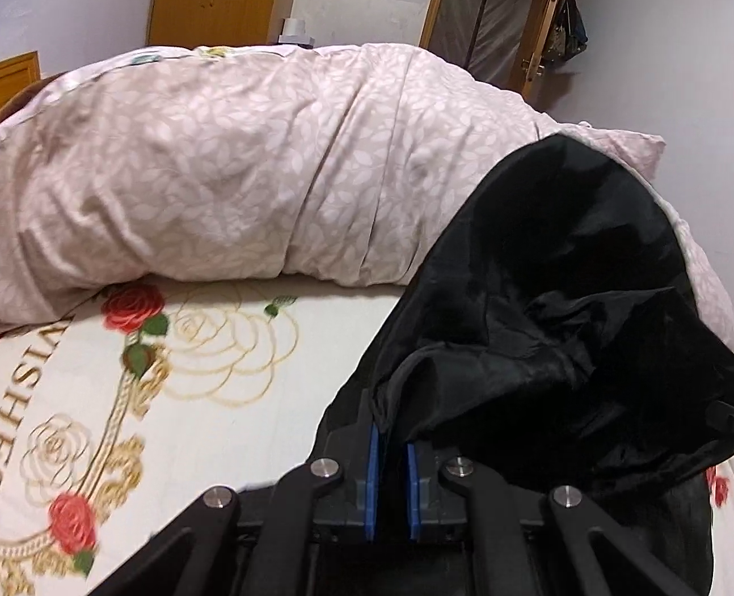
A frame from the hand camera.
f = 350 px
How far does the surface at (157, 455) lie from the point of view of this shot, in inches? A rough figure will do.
10in.
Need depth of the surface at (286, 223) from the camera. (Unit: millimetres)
Close to 377mm.
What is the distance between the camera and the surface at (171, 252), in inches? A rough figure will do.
Estimated at 14in.
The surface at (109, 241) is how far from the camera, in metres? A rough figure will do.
Roughly 0.31m.
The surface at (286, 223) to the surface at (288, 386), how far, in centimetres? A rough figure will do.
About 18cm apart.
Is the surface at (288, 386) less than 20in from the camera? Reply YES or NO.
YES
